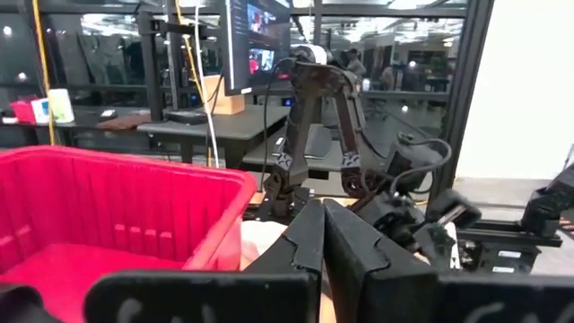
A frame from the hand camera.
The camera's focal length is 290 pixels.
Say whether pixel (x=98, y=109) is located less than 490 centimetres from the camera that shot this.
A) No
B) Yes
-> B
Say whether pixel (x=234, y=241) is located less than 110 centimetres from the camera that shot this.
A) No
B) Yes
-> B
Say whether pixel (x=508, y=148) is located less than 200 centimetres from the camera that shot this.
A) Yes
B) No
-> B
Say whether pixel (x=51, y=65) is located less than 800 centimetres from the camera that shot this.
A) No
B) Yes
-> B
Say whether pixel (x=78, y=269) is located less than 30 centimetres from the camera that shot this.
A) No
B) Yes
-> A
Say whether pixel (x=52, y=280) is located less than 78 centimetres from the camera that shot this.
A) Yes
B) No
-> A
